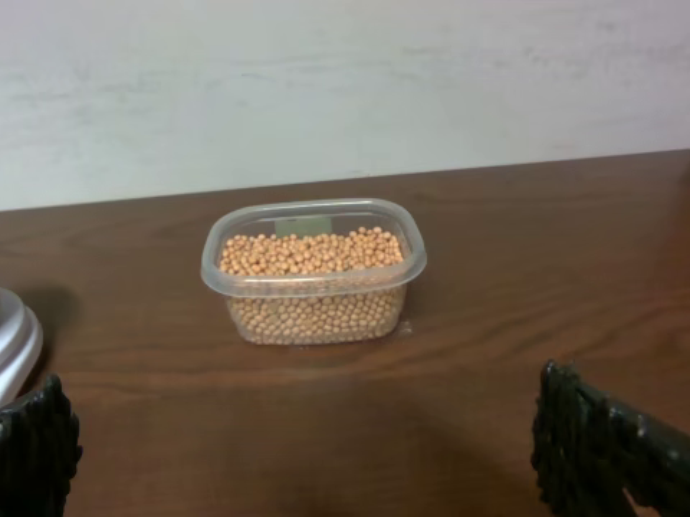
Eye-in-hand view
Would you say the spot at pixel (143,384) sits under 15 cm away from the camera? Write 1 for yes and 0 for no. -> 0
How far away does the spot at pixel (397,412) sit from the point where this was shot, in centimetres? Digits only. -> 30
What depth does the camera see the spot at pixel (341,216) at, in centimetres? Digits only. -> 40
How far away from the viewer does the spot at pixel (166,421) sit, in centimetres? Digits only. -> 29
